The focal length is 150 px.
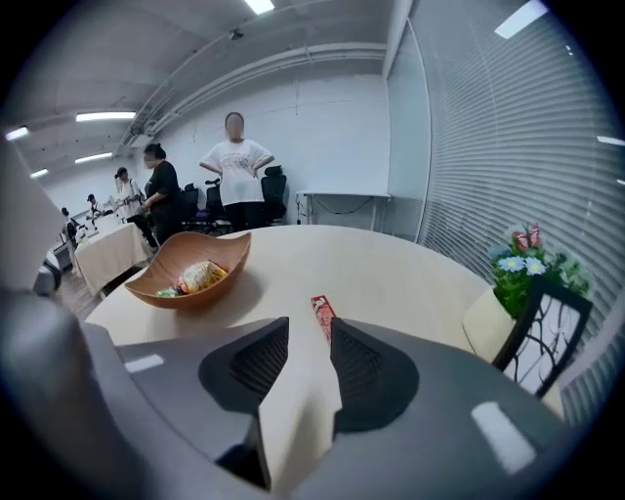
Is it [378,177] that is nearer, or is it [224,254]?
[224,254]

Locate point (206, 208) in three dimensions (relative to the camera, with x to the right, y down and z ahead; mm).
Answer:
(-2123, -795, 2611)

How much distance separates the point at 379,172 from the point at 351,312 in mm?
2036

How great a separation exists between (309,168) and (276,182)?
21.79 inches

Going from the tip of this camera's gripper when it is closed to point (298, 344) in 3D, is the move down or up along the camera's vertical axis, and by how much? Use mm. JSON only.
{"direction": "down", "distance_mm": 73}

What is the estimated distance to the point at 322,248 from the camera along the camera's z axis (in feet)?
1.40

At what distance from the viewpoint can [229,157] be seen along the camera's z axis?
3.949 feet

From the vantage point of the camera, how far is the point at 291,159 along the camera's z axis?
6.830ft

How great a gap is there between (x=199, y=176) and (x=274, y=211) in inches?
81.89

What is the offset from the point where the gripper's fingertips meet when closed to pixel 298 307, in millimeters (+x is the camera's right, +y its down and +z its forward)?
(-13, 45, 124)

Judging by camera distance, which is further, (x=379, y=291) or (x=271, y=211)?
(x=271, y=211)

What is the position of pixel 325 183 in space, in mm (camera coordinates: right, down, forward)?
(222, -934, 2040)

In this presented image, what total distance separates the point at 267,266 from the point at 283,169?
7.447 ft

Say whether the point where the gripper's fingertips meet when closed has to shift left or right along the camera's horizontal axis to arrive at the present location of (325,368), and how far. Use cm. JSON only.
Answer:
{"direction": "right", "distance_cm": 2.5}

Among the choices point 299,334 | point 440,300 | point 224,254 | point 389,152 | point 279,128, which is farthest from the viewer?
point 279,128

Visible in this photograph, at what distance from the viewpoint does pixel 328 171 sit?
1.96 m

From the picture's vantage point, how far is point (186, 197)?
2725mm

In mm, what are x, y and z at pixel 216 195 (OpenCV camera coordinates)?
(-1896, -1040, 2601)

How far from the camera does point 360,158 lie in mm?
1737

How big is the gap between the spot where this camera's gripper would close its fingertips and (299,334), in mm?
103

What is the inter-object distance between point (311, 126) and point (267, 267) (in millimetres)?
2320

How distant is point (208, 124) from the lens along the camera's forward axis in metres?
2.10

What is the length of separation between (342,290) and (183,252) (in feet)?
1.23

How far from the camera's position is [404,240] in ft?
1.51

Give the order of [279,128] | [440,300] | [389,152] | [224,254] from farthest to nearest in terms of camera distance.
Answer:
[279,128] > [389,152] > [224,254] > [440,300]

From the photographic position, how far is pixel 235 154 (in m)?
1.21
